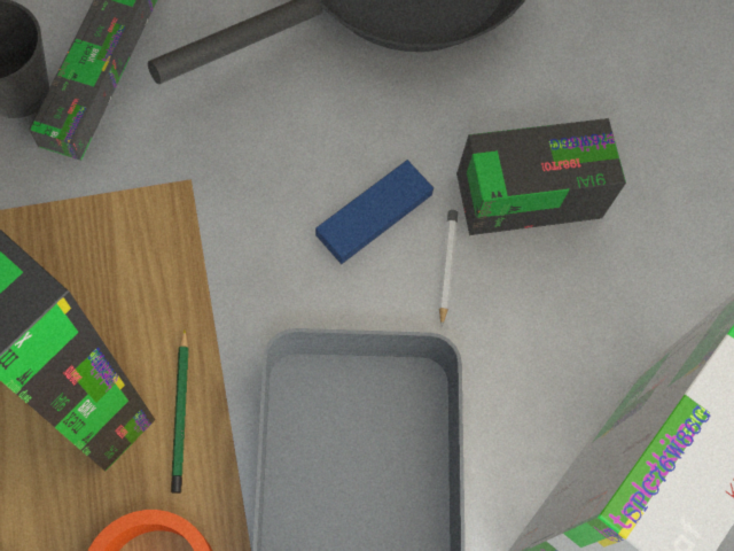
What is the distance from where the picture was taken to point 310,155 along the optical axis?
0.918 m

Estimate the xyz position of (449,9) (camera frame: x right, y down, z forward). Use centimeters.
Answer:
(7.9, -25.7, 97.6)

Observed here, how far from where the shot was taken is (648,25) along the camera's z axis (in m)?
0.987

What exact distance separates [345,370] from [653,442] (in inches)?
13.68

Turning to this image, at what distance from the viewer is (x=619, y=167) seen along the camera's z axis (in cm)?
84.5

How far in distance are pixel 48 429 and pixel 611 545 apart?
1.558ft

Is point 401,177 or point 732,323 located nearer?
point 732,323

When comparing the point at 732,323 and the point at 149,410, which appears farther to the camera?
the point at 149,410

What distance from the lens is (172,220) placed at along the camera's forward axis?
2.911ft

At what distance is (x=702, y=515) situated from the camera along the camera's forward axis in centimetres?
53.1

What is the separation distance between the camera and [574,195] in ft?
2.786

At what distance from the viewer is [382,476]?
2.677 feet

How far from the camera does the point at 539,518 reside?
2.513 feet

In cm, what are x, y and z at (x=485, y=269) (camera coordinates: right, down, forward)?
(10.5, -0.6, 88.9)

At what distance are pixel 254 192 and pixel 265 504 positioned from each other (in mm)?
276

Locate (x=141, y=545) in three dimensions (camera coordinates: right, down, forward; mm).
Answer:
(-177, 212, 791)

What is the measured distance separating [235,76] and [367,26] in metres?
0.135

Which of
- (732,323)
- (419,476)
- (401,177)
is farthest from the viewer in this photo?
(401,177)

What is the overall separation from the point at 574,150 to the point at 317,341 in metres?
0.269

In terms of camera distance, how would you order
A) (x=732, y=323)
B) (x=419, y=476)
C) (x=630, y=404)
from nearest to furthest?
(x=732, y=323) < (x=630, y=404) < (x=419, y=476)

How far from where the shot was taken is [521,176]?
837 millimetres

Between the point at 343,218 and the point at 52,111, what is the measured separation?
0.891ft

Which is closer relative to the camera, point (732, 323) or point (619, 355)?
point (732, 323)
